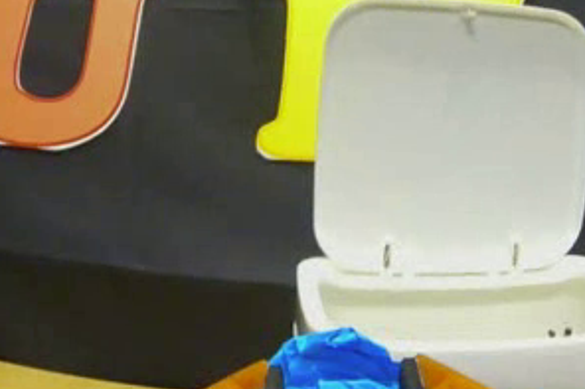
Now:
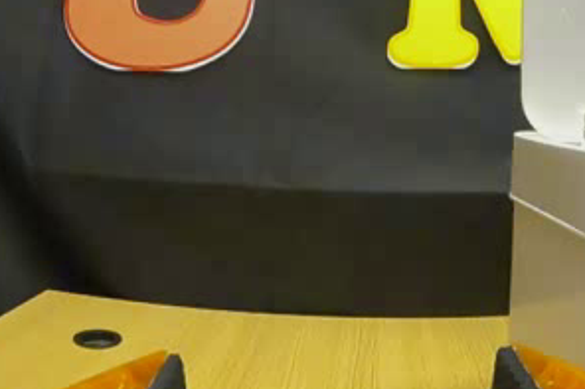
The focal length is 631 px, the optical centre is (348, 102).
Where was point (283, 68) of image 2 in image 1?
[154, 151]
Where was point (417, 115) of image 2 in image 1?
[283, 206]
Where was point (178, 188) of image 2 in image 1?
[48, 262]
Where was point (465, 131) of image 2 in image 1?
hidden
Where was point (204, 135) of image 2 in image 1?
[73, 212]
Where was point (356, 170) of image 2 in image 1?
[216, 257]
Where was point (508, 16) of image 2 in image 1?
hidden
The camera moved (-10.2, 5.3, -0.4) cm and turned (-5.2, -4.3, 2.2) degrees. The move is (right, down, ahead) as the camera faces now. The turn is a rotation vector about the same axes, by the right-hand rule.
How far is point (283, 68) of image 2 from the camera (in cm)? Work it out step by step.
In image 1: (154, 151)
Lens distortion: too large to triangulate
Estimated depth ≈ 74.8 cm
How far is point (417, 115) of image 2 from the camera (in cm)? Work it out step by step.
In image 1: (283, 206)
Lens distortion: too large to triangulate
Estimated depth ≈ 73.1 cm
